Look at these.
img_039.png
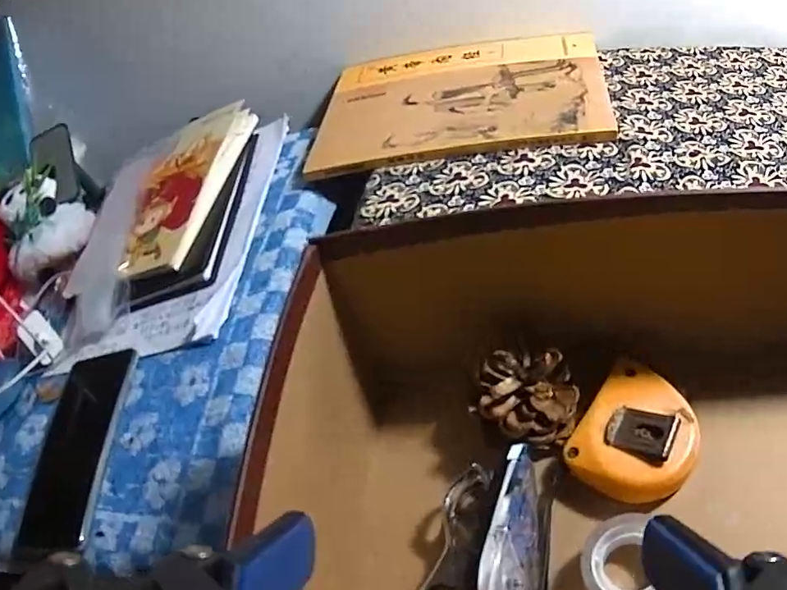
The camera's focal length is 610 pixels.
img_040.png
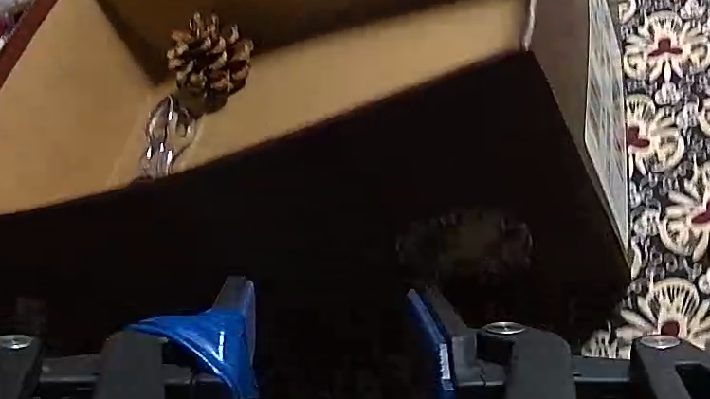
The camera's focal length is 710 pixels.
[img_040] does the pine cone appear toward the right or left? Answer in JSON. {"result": "left"}
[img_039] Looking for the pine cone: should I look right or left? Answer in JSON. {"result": "right"}
